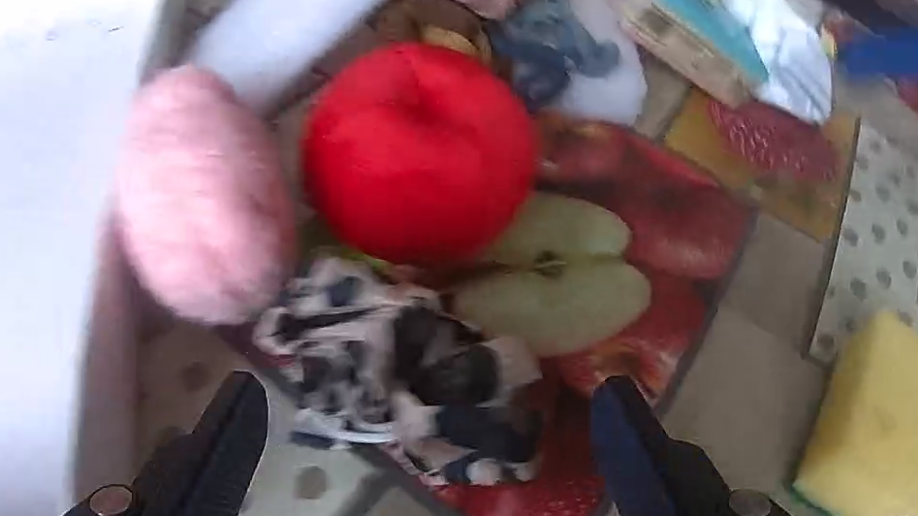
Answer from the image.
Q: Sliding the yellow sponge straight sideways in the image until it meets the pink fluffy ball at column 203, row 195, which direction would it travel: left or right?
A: left
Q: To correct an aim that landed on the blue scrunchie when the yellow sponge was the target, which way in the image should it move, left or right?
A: right
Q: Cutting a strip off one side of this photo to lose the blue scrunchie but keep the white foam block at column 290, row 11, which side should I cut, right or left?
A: right
